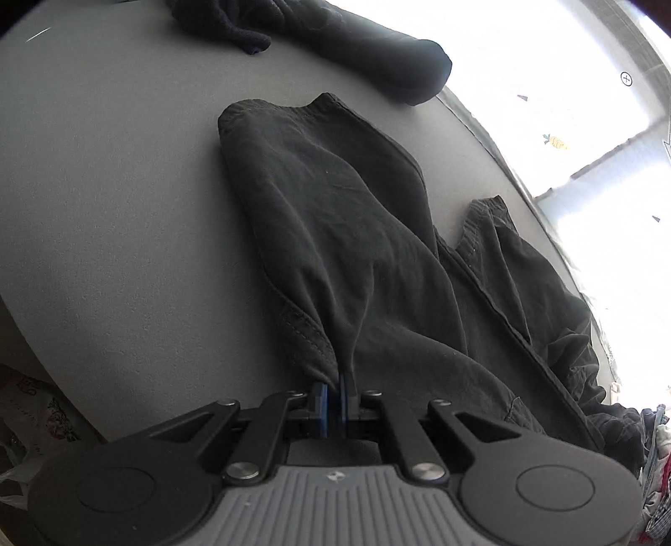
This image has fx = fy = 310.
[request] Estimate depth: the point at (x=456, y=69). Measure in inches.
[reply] around 19.3 in
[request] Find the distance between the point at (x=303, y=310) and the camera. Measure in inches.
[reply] around 6.0 in
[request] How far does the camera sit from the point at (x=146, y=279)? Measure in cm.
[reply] around 15.9 cm
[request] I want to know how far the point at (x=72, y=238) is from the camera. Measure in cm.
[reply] around 13.8 cm
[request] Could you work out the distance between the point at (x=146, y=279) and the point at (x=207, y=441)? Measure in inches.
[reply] around 5.1 in
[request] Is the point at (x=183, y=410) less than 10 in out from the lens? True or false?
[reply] true
